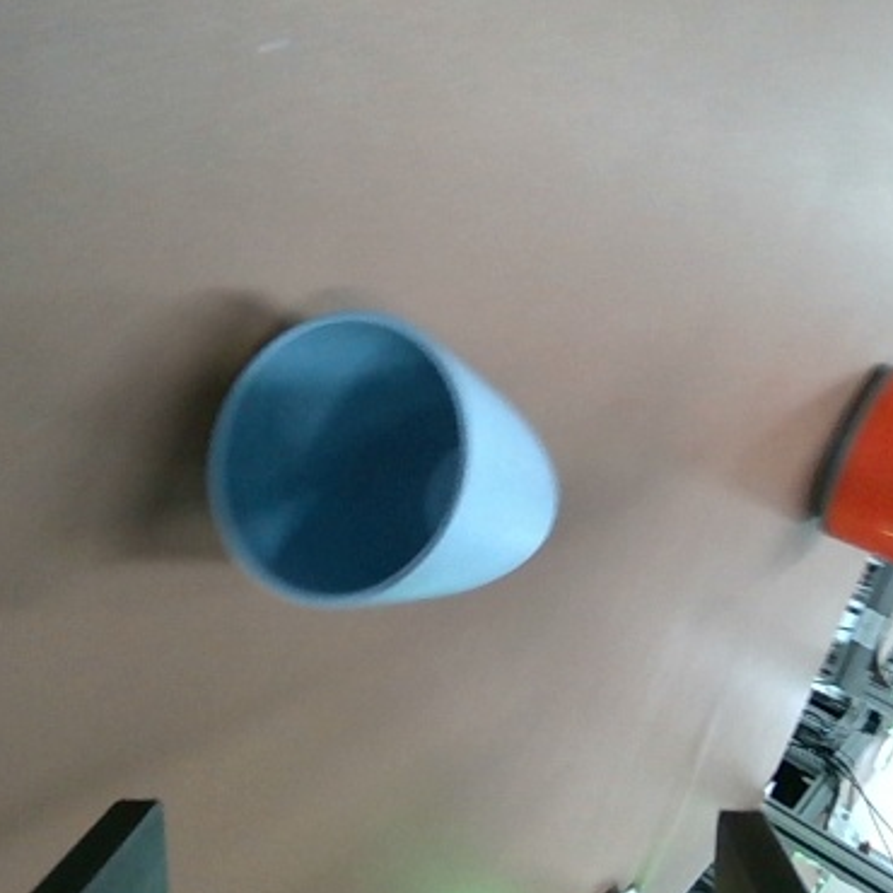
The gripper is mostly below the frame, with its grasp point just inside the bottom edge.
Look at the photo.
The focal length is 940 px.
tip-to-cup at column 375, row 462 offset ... Left by 31mm, up by 64mm, forward by 148mm.
